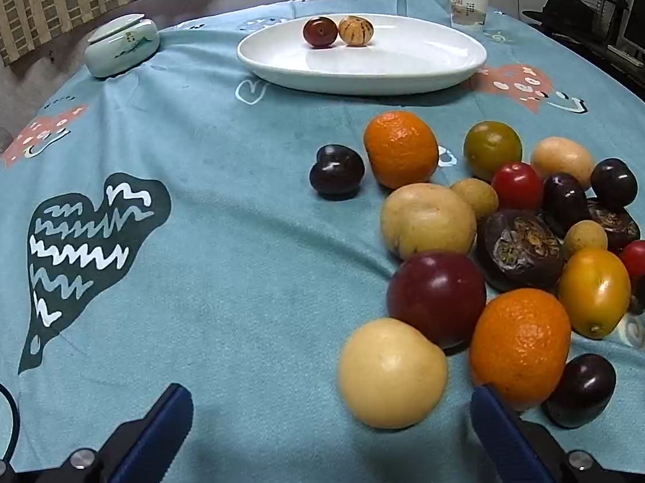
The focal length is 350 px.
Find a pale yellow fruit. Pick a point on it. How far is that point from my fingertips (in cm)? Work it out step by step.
Where the fingertips would meet: pixel (329, 377), depth ≈ 13.1 cm
Pale yellow fruit: pixel (391, 373), depth ≈ 10.8 cm
Ahead = object depth − fingertip depth = 10.8 − 13.1 = -2.3 cm
Right of the fingertips ≈ 1.9 cm
Down from the fingertips ≈ -0.7 cm
Straight-line distance = √(ahead² + right² + down²) = √((-2.3)² + 1.9² + (-0.7)²) = 3.1 cm
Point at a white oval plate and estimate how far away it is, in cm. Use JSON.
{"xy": [365, 77], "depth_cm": 22.7}
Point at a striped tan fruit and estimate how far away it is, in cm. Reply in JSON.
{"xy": [356, 30], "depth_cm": 32.3}
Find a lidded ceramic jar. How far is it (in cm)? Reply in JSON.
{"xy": [122, 46], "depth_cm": 38.9}
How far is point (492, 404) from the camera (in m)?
0.09
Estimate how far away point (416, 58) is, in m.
0.32
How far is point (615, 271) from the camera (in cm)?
12.0
